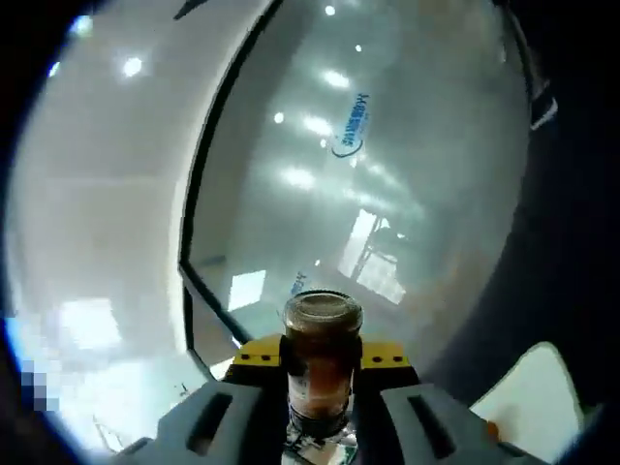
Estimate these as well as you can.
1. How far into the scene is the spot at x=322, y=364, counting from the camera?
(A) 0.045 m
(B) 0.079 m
(B) 0.079 m
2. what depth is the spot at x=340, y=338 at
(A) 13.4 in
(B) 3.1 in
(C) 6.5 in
(B) 3.1 in
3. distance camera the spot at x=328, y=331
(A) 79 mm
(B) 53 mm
(A) 79 mm
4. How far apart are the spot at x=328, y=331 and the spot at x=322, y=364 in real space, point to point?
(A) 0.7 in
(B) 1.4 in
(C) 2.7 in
(A) 0.7 in
